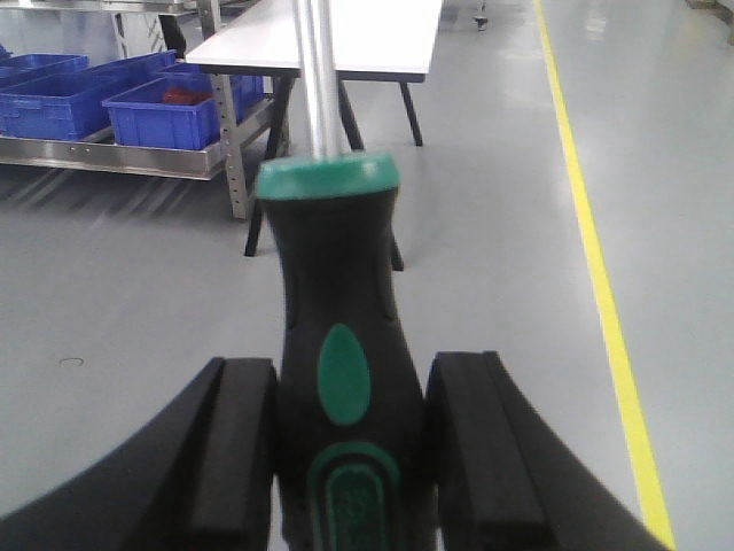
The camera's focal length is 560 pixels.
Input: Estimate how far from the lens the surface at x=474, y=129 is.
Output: 294.6cm
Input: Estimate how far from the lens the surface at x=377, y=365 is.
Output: 10.1cm
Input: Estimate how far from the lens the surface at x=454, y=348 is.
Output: 164.3cm
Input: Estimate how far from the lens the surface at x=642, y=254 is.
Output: 202.4cm
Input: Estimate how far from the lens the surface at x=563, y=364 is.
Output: 158.9cm
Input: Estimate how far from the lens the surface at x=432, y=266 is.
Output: 196.2cm
